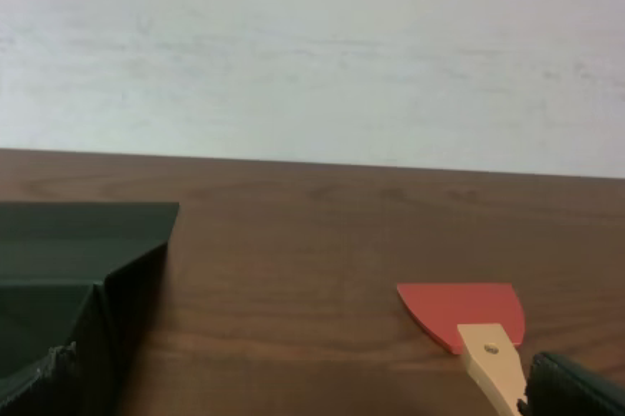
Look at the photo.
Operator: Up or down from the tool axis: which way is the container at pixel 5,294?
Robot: It's down in the gripper's frame.
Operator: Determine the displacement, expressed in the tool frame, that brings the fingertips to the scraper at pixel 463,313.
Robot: Go 4.8 in to the right, 5.5 in down and 8.6 in forward.
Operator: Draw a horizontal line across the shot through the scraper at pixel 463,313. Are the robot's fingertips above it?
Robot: No.
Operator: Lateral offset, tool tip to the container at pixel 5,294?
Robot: Close to 6.7 in to the left.
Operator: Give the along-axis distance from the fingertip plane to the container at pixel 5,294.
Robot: Approx. 5.8 in.
